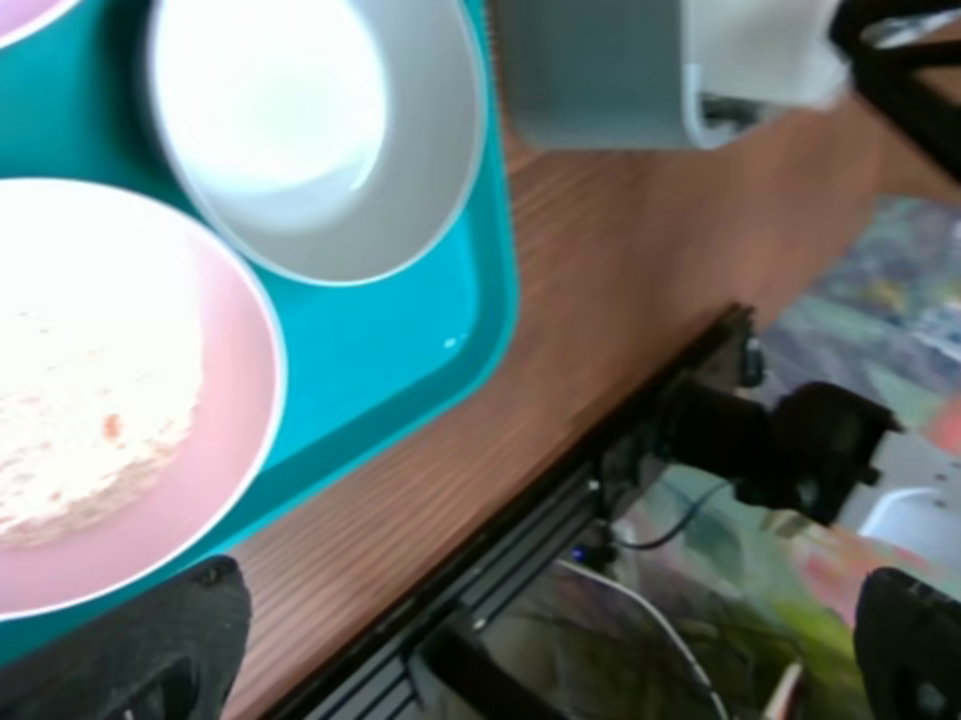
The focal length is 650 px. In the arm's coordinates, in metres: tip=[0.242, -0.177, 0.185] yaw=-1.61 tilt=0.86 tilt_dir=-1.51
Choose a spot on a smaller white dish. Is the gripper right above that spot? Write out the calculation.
Smaller white dish: at (319, 99)
Where the gripper would land: (121, 323)
Error right in the picture ≈ 0.084 m
Error up in the picture ≈ 0.067 m
Picture right, in the arm's axes = (cos(yaw), sin(yaw)) = (cos(-1.61), sin(-1.61)) = (-0.039, -0.999)
Picture up, in the arm's axes = (-sin(yaw), cos(yaw)) = (0.999, -0.039)
Move = error right × picture right + error up × picture up = 0.084 × (-0.039, -0.999) + 0.067 × (0.999, -0.039) = (0.064, -0.087) m
New position = tip + move = (0.242, -0.177) + (0.064, -0.087) = (0.306, -0.264) m
Distance to move = √(0.064² + (-0.087)²) = 0.108 m
Lined up (within 0.02 m)? 0.108 ≥ 0.02, so no
